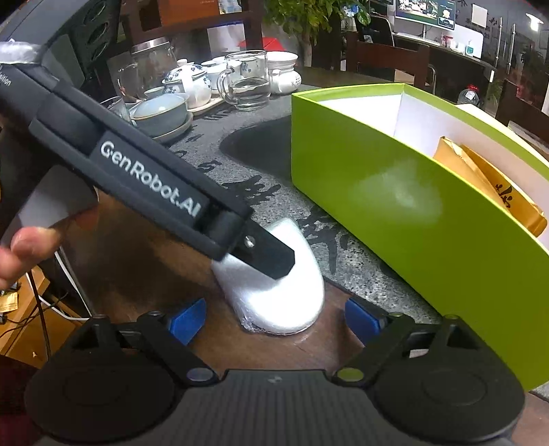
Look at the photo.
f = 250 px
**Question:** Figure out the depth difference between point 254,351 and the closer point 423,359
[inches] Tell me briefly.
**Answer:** The difference in camera distance, point 254,351 minus point 423,359, is 3.9 in.

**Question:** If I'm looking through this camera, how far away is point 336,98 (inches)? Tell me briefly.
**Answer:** Along the camera's viewing axis, point 336,98 is 8.7 in out.

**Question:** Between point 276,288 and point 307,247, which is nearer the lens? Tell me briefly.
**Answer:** Checking point 307,247 against point 276,288, the one with less depth is point 276,288.

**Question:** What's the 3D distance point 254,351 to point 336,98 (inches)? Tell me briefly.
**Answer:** The distance from point 254,351 to point 336,98 is 8.9 in.

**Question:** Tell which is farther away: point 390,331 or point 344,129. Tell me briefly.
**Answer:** When point 390,331 and point 344,129 are compared by camera distance, the farther is point 344,129.

